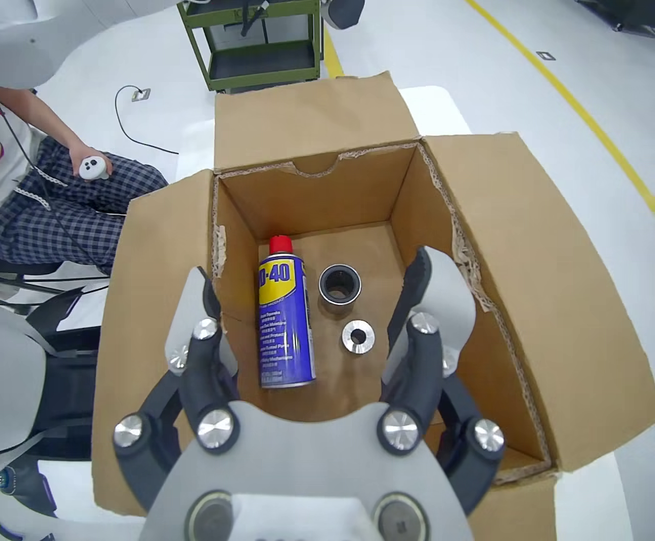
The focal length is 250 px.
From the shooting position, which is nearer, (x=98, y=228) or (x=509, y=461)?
(x=509, y=461)

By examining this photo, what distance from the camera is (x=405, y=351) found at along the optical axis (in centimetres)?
7.9

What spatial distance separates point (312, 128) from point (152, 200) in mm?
195

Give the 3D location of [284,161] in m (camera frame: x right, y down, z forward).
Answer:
(-0.035, -0.109, 0.263)

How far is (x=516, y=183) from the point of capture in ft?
0.755

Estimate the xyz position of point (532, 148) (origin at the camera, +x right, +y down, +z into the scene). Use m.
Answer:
(1.180, -0.620, 1.234)

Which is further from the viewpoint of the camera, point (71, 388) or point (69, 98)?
point (69, 98)

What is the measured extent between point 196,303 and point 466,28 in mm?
2679

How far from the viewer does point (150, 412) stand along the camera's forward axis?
77mm

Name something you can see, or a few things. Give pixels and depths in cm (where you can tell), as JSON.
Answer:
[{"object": "silver ring", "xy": [359, 335]}, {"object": "black sleeve", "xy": [341, 290]}, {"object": "spray can", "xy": [285, 323], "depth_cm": 28.2}]

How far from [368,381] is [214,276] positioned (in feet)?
0.746

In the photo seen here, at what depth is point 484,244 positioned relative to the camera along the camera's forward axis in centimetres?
20.2

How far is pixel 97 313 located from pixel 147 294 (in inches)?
22.65

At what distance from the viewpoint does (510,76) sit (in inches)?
57.32

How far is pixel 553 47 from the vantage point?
159.3 cm

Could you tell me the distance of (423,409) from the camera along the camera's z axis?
64 millimetres

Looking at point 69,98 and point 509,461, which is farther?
point 69,98

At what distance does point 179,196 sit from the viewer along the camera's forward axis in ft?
0.839
